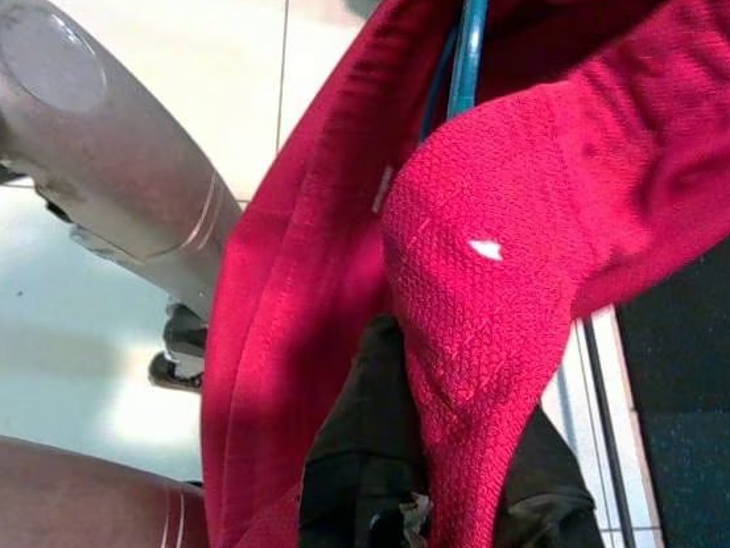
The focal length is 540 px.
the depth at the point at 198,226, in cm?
Roughly 35.8cm.
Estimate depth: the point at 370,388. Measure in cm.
Approximately 7.0cm.
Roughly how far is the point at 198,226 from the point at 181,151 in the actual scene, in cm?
Roughly 5.2cm.
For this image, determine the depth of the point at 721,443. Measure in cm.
That's 84.4cm.
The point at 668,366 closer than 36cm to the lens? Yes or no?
no
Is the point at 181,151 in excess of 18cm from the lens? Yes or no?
yes
